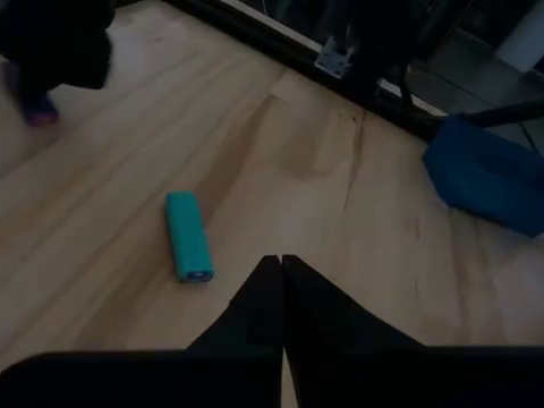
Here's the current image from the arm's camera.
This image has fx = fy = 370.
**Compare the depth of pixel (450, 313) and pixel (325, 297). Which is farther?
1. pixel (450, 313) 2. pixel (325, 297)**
1. pixel (450, 313)

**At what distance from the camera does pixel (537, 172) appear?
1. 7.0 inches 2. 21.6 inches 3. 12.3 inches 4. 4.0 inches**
2. 21.6 inches

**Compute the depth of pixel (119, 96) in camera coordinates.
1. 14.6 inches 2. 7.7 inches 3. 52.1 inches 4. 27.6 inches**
1. 14.6 inches

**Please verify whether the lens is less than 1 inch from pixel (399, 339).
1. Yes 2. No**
2. No

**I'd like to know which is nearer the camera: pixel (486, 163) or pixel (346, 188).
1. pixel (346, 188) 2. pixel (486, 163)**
1. pixel (346, 188)

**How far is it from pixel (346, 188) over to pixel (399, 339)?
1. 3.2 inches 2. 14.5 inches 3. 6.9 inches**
2. 14.5 inches

